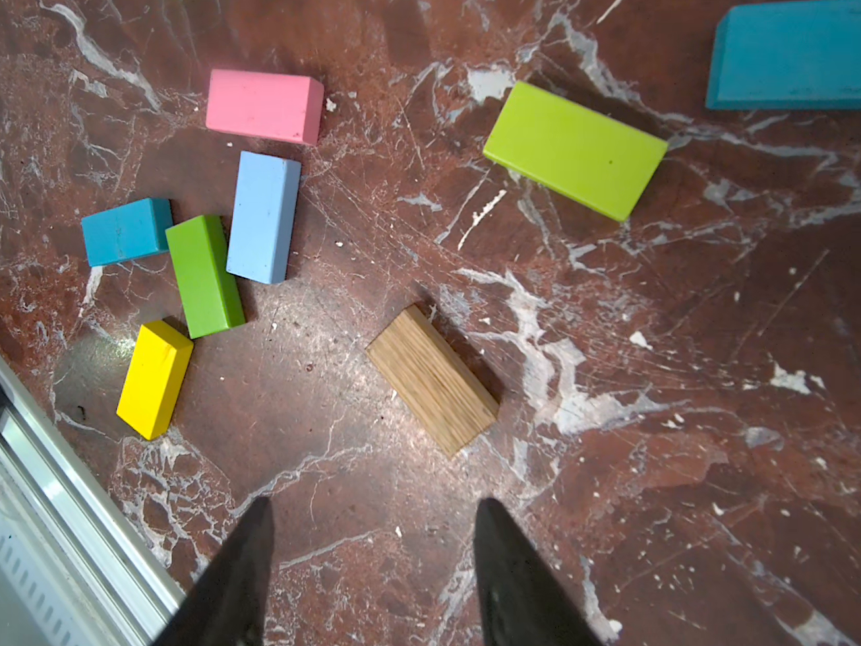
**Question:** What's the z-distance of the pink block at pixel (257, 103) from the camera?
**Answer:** About 8.8 inches.

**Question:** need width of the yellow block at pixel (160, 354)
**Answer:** About 1.3 inches.

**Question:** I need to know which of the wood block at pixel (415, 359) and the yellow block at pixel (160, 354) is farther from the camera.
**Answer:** The yellow block.

